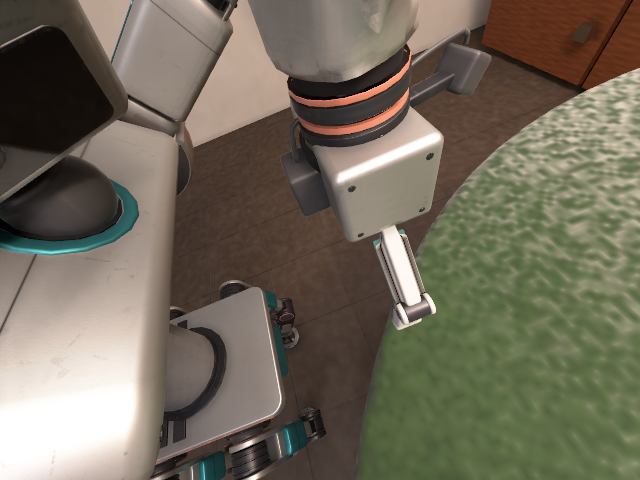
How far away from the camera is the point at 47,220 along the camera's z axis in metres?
0.177

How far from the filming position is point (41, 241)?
0.595ft

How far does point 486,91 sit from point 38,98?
2288 mm

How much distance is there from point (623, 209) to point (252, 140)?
2185mm

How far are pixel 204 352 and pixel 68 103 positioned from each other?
0.535 metres

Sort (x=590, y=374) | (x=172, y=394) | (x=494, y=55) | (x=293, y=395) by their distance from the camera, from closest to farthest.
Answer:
(x=590, y=374) → (x=172, y=394) → (x=293, y=395) → (x=494, y=55)

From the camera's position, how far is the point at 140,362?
0.540ft

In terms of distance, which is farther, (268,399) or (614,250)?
(268,399)

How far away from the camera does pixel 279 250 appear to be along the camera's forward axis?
1.423m

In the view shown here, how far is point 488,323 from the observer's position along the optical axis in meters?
0.306

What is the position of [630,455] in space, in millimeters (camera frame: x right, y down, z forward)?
(280, 194, 225)

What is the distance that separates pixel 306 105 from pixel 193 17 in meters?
0.326

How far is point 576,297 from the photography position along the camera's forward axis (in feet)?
0.982

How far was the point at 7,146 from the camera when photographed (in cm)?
12.4

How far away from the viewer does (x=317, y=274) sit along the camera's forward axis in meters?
1.282

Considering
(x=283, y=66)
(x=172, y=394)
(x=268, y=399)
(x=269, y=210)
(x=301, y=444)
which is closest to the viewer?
(x=283, y=66)

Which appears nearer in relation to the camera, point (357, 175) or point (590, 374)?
point (357, 175)

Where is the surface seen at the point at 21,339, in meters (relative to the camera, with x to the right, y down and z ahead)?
(-0.174, 0.058, 0.145)

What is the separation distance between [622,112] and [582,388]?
478mm

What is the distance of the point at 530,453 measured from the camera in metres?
0.240

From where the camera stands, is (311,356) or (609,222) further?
(311,356)

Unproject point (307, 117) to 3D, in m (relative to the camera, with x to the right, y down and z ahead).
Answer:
(-0.006, -0.062, 0.125)

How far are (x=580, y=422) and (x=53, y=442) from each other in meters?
0.415
